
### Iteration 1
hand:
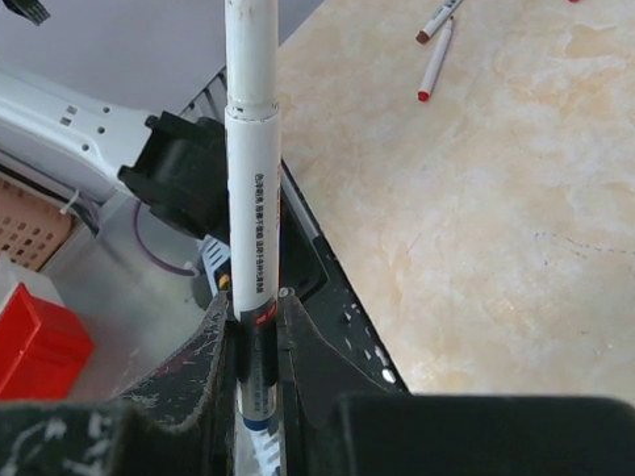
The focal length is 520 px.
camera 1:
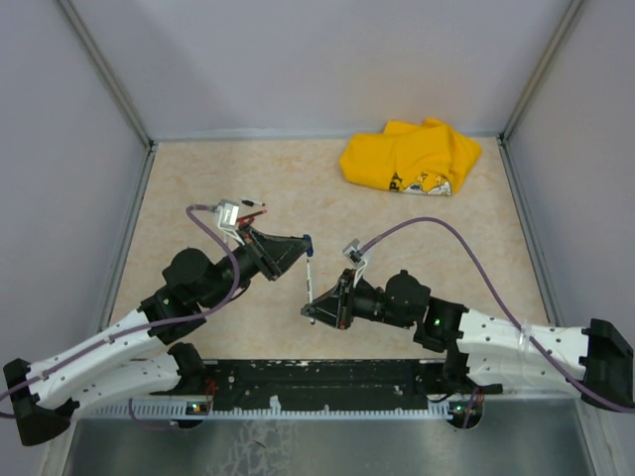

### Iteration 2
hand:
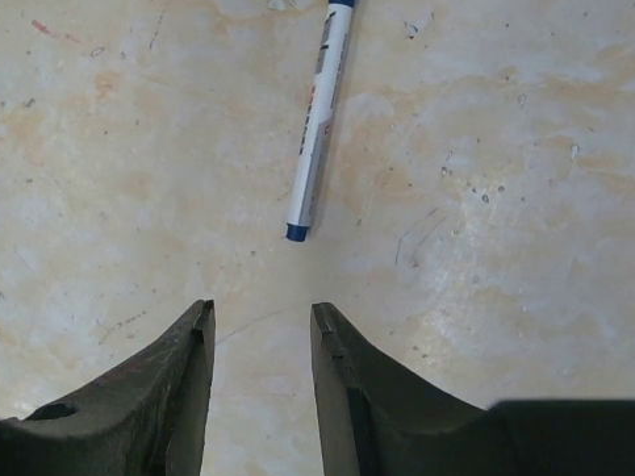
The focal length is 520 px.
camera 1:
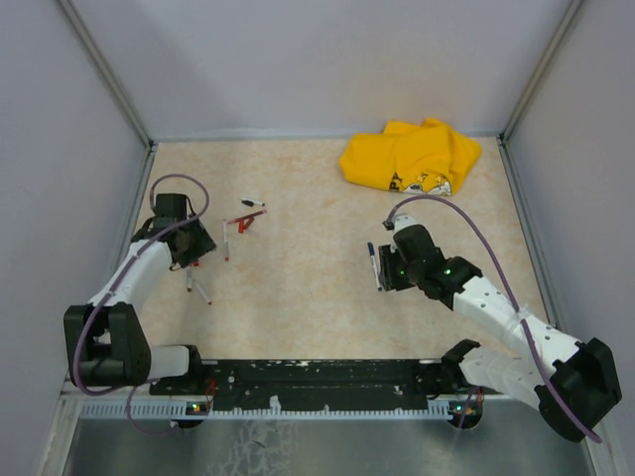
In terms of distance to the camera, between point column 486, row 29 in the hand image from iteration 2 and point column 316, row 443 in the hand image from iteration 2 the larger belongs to point column 316, row 443 in the hand image from iteration 2.
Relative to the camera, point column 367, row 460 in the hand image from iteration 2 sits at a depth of seven centimetres.
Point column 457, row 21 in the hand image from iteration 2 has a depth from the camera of twenty-one centimetres.
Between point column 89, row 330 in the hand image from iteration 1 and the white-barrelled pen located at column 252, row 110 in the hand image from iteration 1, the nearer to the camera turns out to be the white-barrelled pen located at column 252, row 110 in the hand image from iteration 1.
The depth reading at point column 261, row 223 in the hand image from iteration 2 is twenty-four centimetres.
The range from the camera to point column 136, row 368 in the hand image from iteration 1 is fifty-three centimetres.
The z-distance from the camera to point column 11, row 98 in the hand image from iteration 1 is thirty-nine centimetres.
